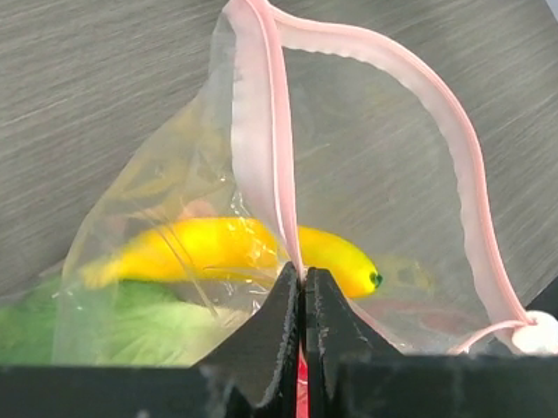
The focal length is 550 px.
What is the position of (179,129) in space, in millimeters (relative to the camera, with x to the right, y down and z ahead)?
(-70, -56, 396)

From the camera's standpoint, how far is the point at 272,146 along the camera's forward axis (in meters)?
0.158

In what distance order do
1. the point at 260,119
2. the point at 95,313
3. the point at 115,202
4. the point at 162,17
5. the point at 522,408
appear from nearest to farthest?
the point at 522,408
the point at 260,119
the point at 95,313
the point at 115,202
the point at 162,17

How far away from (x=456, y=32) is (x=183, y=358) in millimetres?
430

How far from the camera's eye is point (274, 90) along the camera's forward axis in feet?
0.543

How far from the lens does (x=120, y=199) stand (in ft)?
1.225

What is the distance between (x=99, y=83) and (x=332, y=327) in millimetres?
343

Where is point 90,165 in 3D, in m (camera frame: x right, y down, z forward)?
(-0.126, -0.029, 0.380)

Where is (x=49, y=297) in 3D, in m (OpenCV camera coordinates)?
(-0.138, 0.053, 0.340)

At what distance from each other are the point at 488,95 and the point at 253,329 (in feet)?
1.683

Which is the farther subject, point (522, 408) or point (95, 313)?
point (95, 313)

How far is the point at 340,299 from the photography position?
0.390ft

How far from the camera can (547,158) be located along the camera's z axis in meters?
0.556

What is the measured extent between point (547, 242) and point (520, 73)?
0.608 ft

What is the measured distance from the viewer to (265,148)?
0.160 m

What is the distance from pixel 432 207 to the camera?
481 millimetres

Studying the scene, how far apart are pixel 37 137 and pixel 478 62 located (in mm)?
419

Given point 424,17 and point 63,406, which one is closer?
point 63,406

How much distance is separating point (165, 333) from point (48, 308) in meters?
0.082

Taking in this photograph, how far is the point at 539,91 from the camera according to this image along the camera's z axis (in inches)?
22.70

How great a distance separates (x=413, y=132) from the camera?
495 millimetres

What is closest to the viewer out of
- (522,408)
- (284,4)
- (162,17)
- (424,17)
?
(522,408)

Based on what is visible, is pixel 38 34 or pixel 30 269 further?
pixel 38 34
